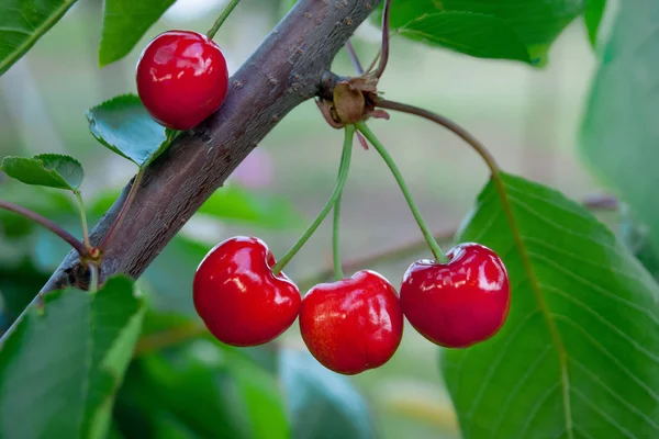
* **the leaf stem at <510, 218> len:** 0.09 m
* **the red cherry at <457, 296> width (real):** 0.02 m
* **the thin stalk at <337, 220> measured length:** 0.03 m
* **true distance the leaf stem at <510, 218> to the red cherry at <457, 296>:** 0.06 m
